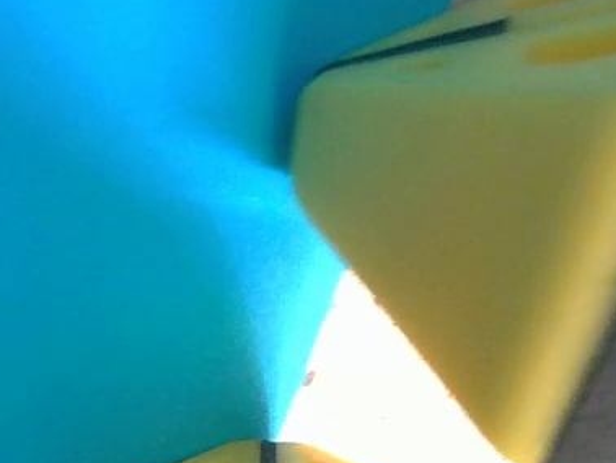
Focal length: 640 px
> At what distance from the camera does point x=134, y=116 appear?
6.1 cm
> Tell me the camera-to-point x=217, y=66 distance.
6.5 cm
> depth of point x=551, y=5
6.9 cm
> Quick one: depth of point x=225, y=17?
6.3 cm
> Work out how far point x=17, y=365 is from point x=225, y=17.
4.2 cm
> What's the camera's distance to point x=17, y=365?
6.3 cm
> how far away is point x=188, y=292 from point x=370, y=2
4.0 cm
